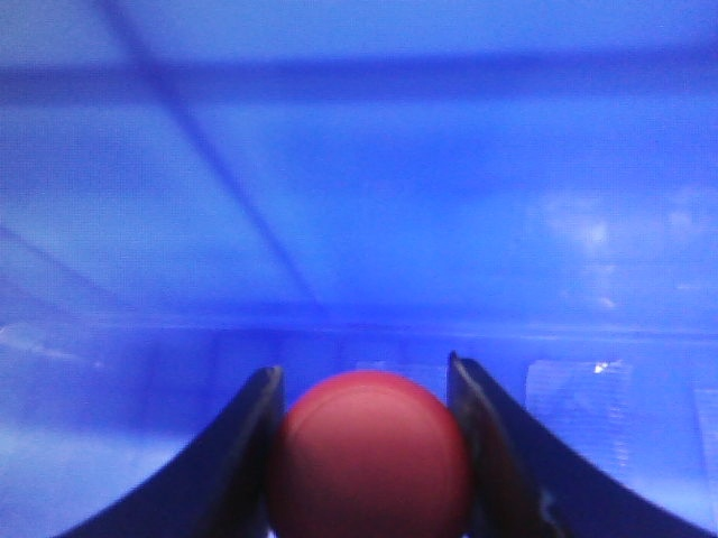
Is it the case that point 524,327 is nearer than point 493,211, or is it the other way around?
point 493,211

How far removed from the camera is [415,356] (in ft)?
0.609

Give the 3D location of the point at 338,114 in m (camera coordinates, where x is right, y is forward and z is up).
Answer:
(-0.003, 0.087, 0.022)

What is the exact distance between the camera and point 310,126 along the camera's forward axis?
90 millimetres

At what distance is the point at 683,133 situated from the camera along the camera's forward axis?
85 millimetres

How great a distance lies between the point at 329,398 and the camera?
0.322ft

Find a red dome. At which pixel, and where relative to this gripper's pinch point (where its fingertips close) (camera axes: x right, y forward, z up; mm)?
(367, 456), offset (-1, -22, -2)

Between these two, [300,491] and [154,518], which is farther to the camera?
[300,491]

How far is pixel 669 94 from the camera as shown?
78mm

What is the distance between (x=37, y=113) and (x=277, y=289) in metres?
0.087

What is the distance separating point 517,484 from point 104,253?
0.403 ft

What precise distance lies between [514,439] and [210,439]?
0.150 ft

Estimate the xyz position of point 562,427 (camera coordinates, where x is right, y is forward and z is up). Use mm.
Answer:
(64, 173, -53)

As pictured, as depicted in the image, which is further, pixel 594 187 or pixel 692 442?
pixel 692 442

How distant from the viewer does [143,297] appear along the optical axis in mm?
185

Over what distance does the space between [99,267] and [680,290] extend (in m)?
0.159

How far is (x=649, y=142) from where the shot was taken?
3.47 inches

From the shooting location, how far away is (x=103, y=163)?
0.107 meters
